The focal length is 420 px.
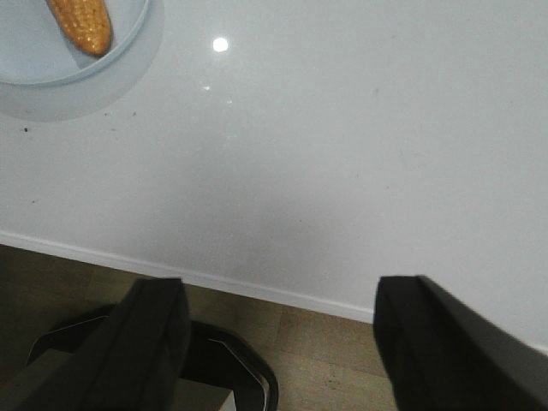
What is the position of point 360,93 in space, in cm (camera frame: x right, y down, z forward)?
(7.4, -8.4, 35.0)

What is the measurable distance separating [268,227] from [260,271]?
0.113ft

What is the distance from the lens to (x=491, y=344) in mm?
78

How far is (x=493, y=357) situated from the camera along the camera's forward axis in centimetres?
7.4

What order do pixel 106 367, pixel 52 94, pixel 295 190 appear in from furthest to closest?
1. pixel 52 94
2. pixel 295 190
3. pixel 106 367

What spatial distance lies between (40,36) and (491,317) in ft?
1.407

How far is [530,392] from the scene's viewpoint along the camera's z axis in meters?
0.066

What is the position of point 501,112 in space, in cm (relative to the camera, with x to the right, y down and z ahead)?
(18.7, -6.7, 34.6)

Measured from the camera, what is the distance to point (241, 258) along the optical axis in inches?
12.63

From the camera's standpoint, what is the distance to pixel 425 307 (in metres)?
0.096

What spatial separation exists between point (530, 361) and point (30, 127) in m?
0.374

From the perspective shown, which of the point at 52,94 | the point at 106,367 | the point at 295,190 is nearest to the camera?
the point at 106,367

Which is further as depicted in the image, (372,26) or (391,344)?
(372,26)

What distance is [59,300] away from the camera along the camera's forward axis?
108.2cm

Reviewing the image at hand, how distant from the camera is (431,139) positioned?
0.341 m

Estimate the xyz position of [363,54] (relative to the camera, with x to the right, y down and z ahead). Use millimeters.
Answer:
(78, -119, 358)

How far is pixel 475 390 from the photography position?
76 mm

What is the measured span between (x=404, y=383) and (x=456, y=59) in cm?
33.3

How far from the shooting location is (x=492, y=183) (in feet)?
1.091

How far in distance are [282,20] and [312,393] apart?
0.922 meters

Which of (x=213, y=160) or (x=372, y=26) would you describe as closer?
(x=213, y=160)

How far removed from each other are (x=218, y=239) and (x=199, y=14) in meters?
0.198

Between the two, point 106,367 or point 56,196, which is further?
point 56,196
